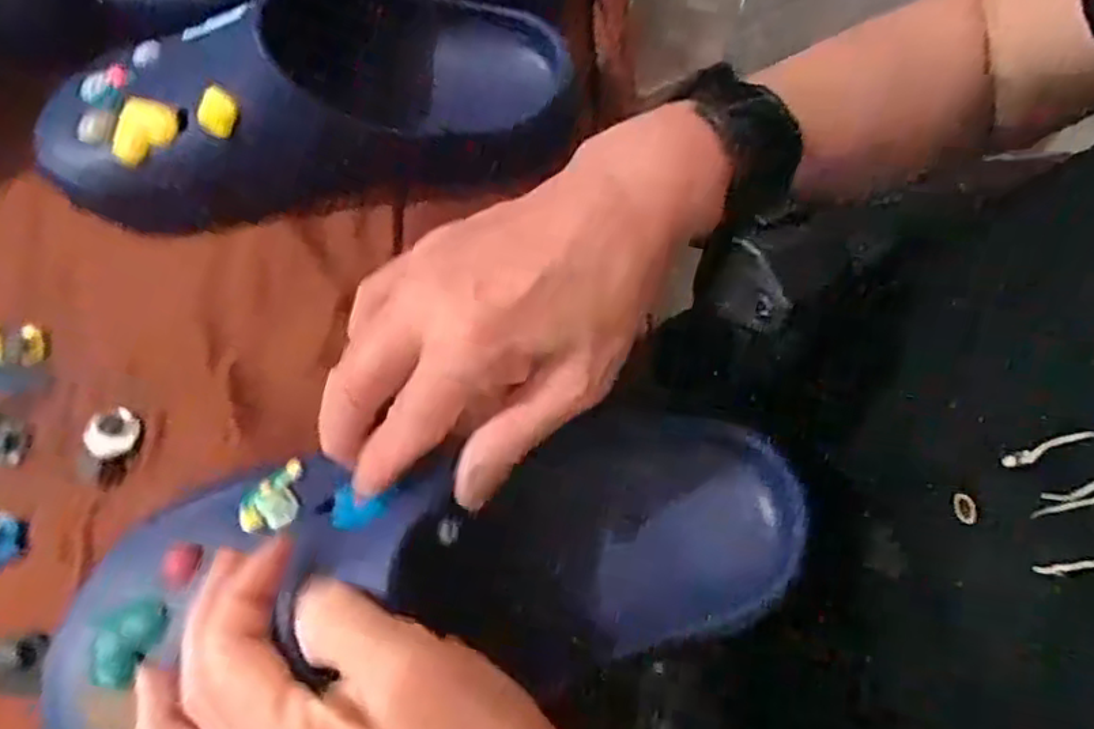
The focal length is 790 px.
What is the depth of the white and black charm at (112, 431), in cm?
37.7
